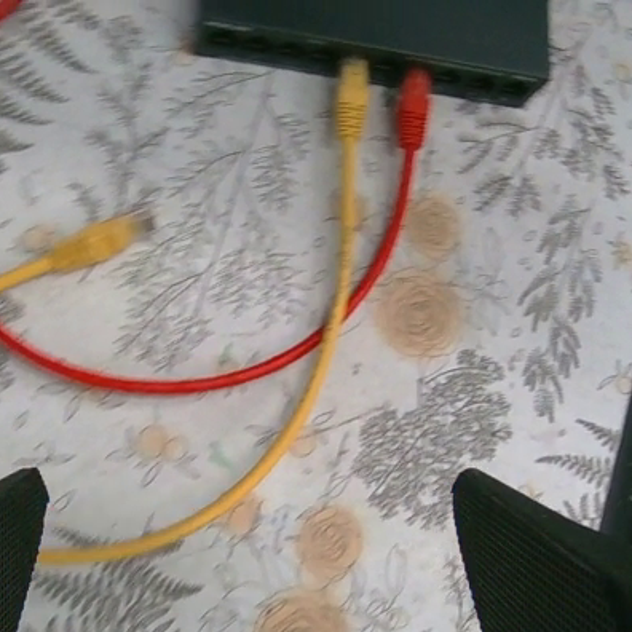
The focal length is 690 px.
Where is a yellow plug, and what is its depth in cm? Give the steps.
Pixel: (106, 238)
Edge pixels: (49, 267), (149, 217)
Size in pixels = √((149 − 49)² + (267 − 217)²) = 112 px
Actual size ≈ 4.7 cm
Distance from the camera = focal length × actual size / size in pixels = 690 × 4.7 / 112 = 29.0 cm
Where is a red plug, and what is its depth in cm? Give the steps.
Pixel: (415, 88)
Edge pixels: (411, 151), (416, 69)
Size in pixels = √((416 − 411)² + (151 − 69)²) = 82 px
Actual size ≈ 3.7 cm
Distance from the camera = focal length × actual size / size in pixels = 690 × 3.7 / 82 = 31.1 cm
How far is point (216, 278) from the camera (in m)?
0.29
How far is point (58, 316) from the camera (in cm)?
27.3
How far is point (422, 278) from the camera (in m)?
0.30
